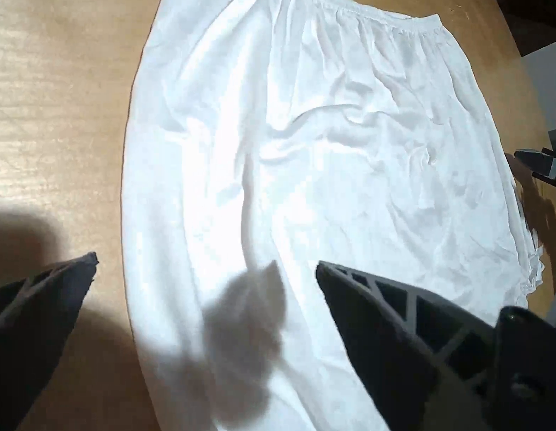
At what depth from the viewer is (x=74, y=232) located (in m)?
0.108

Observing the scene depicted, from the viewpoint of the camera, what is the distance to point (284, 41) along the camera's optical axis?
0.187 m

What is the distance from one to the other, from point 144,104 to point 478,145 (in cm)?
33.5

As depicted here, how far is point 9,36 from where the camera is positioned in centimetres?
9.8

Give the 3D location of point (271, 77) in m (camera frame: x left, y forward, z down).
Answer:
(0.001, 0.176, -0.072)

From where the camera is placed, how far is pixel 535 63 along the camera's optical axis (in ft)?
2.757

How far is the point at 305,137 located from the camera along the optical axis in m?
0.184

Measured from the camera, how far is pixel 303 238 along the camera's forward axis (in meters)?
0.174

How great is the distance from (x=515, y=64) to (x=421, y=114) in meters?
0.533

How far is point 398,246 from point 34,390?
20.4 cm

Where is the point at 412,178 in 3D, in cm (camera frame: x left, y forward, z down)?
(-9.3, 24.8, -2.4)

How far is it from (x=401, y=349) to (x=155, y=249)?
8.6cm

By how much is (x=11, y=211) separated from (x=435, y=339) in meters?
0.124

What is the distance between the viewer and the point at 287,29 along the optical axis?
190mm

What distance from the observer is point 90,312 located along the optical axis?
0.356ft

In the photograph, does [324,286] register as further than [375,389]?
Yes

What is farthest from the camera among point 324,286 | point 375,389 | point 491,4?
point 491,4

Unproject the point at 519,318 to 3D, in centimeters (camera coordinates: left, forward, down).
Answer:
(-4.7, 6.7, 2.0)

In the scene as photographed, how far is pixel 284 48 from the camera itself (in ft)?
0.611

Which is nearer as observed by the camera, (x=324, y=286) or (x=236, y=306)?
(x=324, y=286)

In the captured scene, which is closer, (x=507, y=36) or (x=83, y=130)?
(x=83, y=130)

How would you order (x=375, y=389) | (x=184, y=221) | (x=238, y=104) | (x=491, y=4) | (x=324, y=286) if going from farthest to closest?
(x=491, y=4), (x=238, y=104), (x=184, y=221), (x=324, y=286), (x=375, y=389)

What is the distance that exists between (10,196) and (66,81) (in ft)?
0.160
